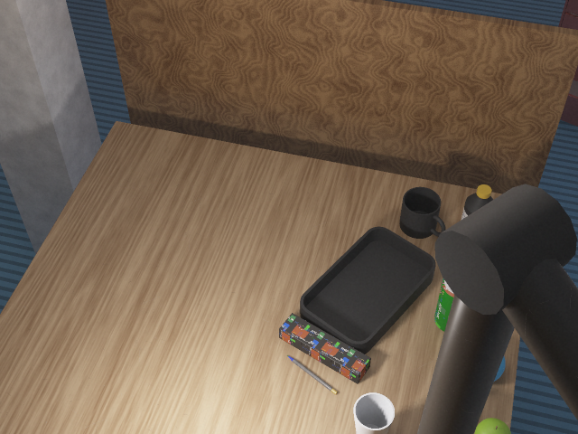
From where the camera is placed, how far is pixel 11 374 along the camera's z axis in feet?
5.454

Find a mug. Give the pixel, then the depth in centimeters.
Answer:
[421,205], 191.9 centimeters

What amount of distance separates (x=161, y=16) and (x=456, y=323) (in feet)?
4.094

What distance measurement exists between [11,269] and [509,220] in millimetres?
2351

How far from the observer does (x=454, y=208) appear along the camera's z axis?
1.943 meters

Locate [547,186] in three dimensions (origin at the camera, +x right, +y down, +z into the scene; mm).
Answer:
(979, -114, 3123)

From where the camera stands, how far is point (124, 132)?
6.956ft

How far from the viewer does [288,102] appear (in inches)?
81.15

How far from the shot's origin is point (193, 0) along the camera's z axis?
74.97 inches

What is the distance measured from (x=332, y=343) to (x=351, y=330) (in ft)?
0.245

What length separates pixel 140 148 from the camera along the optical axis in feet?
6.828

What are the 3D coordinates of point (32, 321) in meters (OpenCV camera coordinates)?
(-0.541, 0.220, 1.745)

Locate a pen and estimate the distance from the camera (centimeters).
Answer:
[313, 375], 164.7 centimeters

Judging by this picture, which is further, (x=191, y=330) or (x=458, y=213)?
(x=458, y=213)

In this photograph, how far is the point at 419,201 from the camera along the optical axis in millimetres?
1909

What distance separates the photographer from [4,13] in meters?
2.092

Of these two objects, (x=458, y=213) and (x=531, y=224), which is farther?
(x=458, y=213)

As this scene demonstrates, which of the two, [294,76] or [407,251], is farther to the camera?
[294,76]

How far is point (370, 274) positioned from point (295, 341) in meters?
0.249
